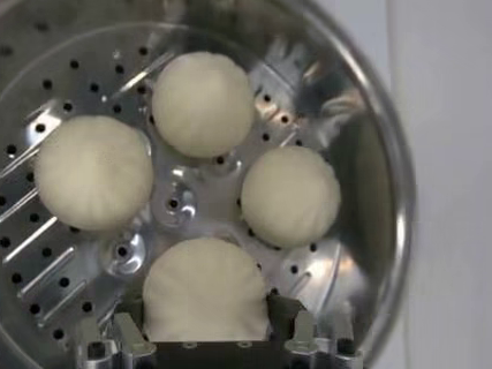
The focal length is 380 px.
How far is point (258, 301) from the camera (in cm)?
23.3
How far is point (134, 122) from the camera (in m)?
0.282
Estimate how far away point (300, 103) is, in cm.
29.1
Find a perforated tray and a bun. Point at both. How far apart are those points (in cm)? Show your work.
Perforated tray: at (39, 260), depth ≈ 25.3 cm
Bun: at (202, 288), depth ≈ 23.4 cm
Difference across the image ≈ 10.9 cm
Depth difference = 25.3 − 23.4 = 1.9 cm
Total distance = √(difference across the image² + depth difference²) = √(10.9² + 1.9²) = 11.1 cm
